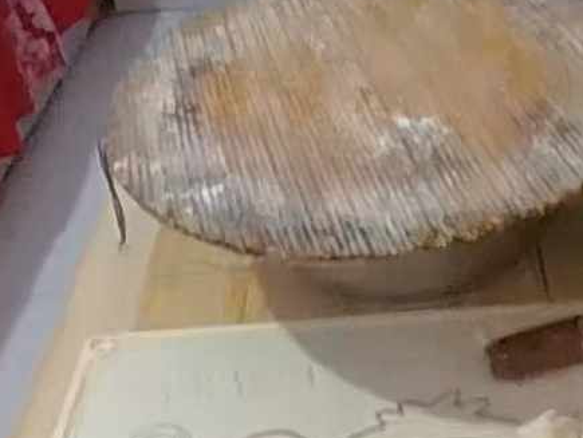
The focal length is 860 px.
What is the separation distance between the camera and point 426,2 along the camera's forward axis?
0.660 m

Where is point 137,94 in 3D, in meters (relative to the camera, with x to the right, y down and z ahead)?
(-0.107, -0.088, 0.614)

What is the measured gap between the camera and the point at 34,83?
5.761 feet

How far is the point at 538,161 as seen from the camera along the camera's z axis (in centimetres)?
48.6

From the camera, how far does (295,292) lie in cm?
63.0

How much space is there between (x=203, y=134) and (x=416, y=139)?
14.0 centimetres

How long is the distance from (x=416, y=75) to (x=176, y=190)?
18.1 cm

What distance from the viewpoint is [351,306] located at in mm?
615

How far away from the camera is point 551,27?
0.604 meters

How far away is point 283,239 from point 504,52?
22.6cm

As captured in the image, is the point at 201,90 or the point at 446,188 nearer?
the point at 446,188

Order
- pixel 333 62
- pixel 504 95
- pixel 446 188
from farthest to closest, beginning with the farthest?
pixel 333 62, pixel 504 95, pixel 446 188

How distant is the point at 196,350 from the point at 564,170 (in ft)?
0.902

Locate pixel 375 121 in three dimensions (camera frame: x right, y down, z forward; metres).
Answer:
(0.054, -0.062, 0.542)

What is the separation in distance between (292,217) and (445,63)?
0.178 metres

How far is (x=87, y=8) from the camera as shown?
2.100 meters

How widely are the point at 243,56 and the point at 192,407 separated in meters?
0.251

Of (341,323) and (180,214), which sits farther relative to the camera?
(341,323)

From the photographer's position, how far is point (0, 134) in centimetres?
163.1

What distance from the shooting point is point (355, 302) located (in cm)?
61.5

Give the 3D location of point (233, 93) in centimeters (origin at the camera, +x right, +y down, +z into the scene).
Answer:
(-3.9, -8.7, 59.9)

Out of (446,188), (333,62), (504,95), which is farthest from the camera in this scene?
(333,62)
